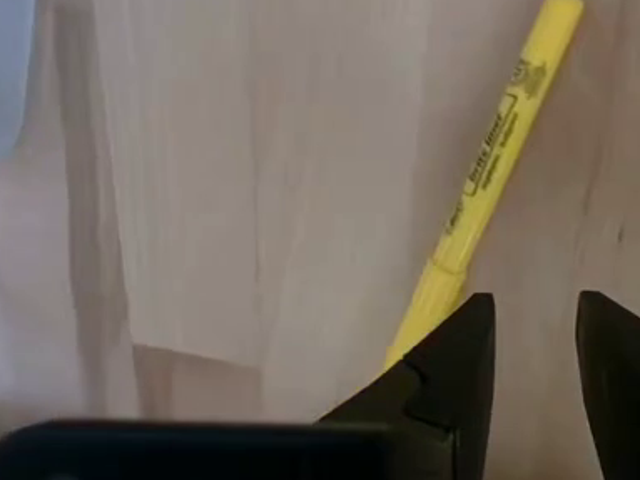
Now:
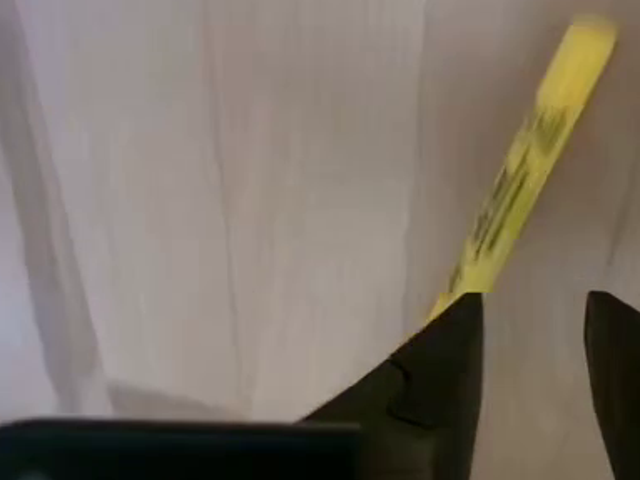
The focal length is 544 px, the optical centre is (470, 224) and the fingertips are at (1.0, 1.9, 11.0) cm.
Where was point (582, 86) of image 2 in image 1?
[558, 42]
